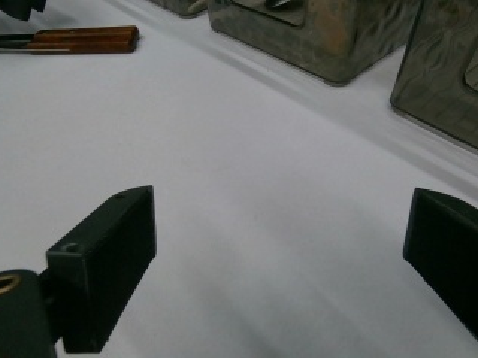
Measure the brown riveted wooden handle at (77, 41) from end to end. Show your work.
True size ≈ 9.9 cm
Edge pixels: (29, 44), (136, 39)
Size in the image = √((136 - 29)² + (44 - 39)²) = 107 px
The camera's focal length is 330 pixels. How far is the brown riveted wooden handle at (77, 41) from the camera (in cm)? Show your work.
Depth = focal length × true size / size in the image = 330 × 9.9 / 107 = 30.5 cm
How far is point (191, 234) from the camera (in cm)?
15.3
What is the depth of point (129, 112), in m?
0.222
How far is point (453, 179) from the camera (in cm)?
16.1
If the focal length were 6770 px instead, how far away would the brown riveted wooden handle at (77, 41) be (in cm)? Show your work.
Depth = focal length × true size / size in the image = 6770 × 9.9 / 107 = 626.4 cm
